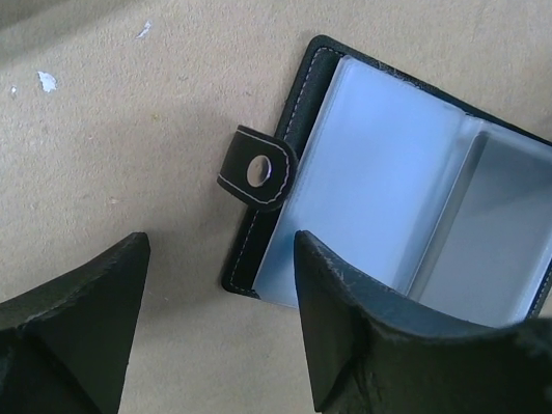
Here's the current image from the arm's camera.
Operator: If I poke the wallet on its right side, will it slide toward the centre of the photo? Return JSON.
Robot: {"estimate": "yes"}
Operator: Would a gripper entering from the left border of the photo reach the wallet sooner than one entering from the right border? Return JSON.
Robot: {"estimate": "no"}
